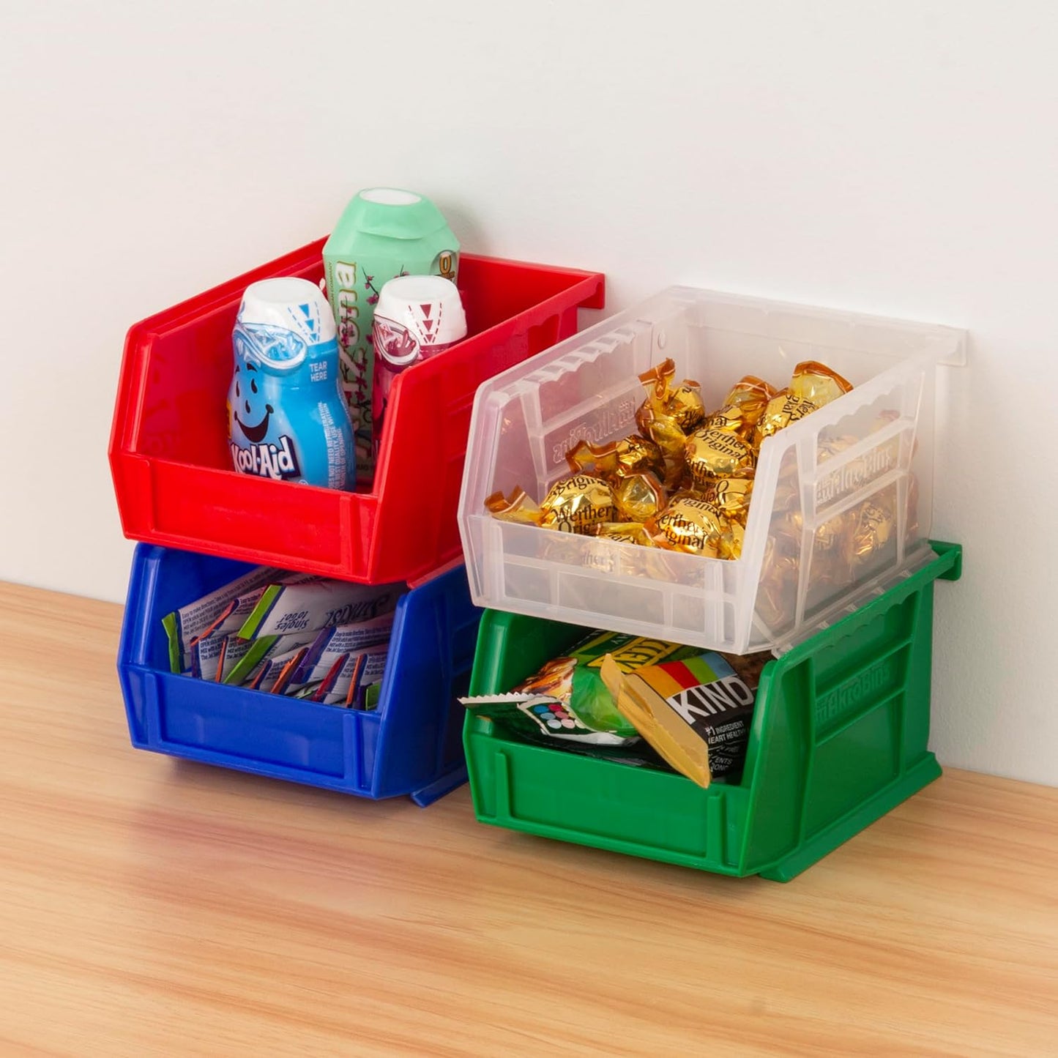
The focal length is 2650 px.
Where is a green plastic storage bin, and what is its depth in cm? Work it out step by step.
Pixel: (789, 766)
Edges: (472, 791), (929, 711)
Span in the image = sqrt((929 - 472)^2 + (791 - 711)^2) = 464 px
Real span ≈ 15.0 cm
Depth = focal length * real span / span in the image = 2650 * 15.0 / 464 = 85.7 cm
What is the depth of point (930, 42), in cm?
85.8
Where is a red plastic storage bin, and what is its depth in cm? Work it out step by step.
Pixel: (304, 514)
Edges: (114, 489), (601, 307)
Span in the image = sqrt((601 - 114)^2 + (489 - 307)^2) = 520 px
Real span ≈ 17.3 cm
Depth = focal length * real span / span in the image = 2650 * 17.3 / 520 = 88.2 cm
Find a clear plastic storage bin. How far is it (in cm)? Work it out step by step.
Pixel: (781, 482)
Edges: (459, 520), (929, 427)
Span in the image = sqrt((929 - 459)^2 + (520 - 427)^2) = 479 px
Real span ≈ 15.5 cm
Depth = focal length * real span / span in the image = 2650 * 15.5 / 479 = 85.8 cm
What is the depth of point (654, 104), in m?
0.91
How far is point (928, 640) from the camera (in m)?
0.91
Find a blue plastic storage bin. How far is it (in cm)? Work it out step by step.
Pixel: (302, 725)
Edges: (118, 661), (460, 718)
Span in the image = sqrt((460 - 118)^2 + (718 - 661)^2) = 347 px
Real span ≈ 11.7 cm
Depth = focal length * real span / span in the image = 2650 * 11.7 / 347 = 89.4 cm
